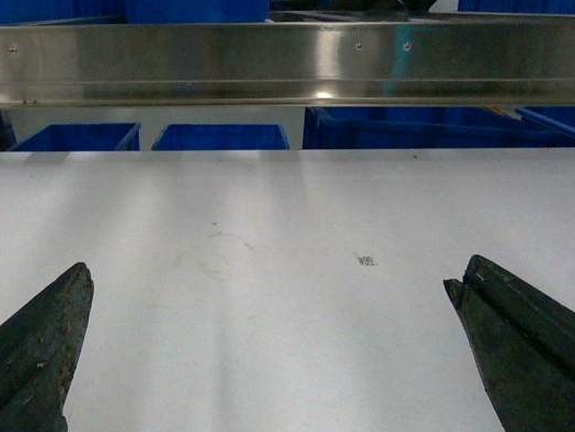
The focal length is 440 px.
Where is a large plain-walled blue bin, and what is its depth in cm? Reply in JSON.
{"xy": [72, 136], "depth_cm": 156.4}
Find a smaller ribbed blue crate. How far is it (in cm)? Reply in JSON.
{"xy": [175, 141], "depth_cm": 155.4}
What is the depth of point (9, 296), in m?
0.38
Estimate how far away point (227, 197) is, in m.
0.52
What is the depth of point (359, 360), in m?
0.33
